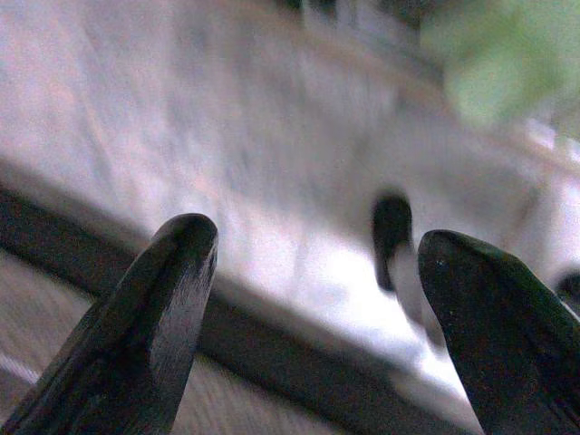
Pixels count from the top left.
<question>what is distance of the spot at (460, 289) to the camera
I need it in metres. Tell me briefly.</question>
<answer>Looks like 0.083 meters.</answer>
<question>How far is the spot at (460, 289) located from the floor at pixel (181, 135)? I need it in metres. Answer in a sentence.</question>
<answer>I'd say 0.642 meters.</answer>
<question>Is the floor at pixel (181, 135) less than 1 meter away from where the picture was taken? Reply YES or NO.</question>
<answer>YES</answer>
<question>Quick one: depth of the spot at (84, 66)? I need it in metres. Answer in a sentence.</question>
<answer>I'd estimate 0.653 meters.</answer>
